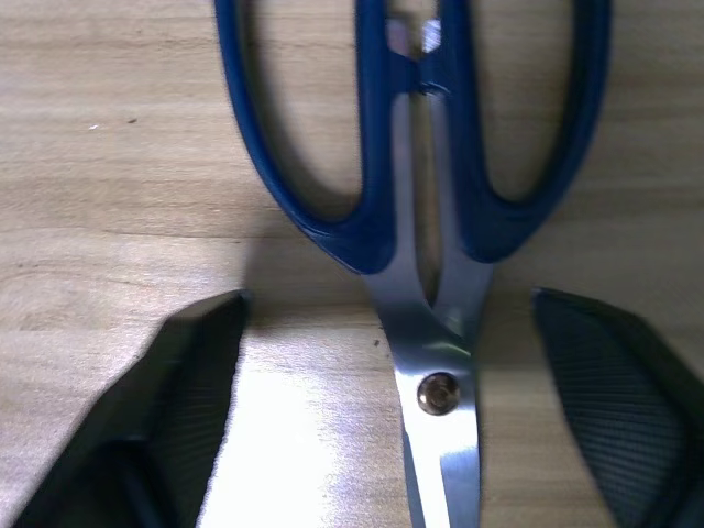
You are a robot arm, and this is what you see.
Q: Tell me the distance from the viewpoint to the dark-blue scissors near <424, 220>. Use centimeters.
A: 10.1 cm.
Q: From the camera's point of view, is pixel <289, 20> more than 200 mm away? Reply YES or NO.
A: NO.
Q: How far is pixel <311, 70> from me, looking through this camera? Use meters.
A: 0.103 m.
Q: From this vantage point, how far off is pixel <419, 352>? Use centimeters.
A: 10.0 cm.
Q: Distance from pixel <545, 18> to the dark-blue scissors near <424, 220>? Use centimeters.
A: 5.5 cm.
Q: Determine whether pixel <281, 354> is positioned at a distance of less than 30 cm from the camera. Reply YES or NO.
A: YES.
